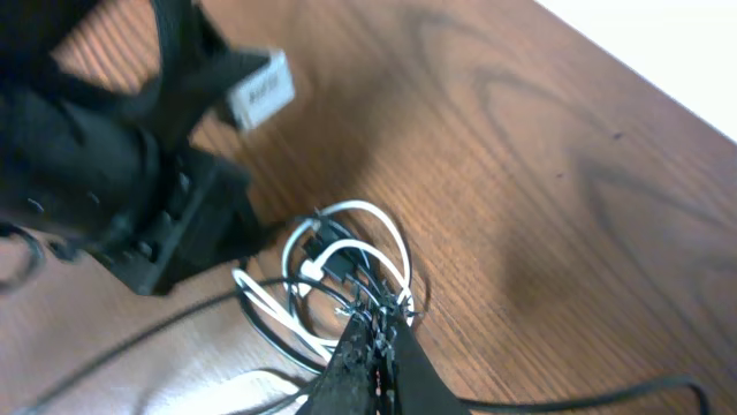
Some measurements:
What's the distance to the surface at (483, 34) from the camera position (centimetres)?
32.4 centimetres
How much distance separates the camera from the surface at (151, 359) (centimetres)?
24.6 centimetres
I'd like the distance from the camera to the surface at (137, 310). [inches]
10.1 inches
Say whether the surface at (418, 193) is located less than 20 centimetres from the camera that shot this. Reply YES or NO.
NO
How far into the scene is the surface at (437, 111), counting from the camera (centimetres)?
30.0 centimetres
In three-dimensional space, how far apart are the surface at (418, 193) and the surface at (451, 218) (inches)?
1.2 inches
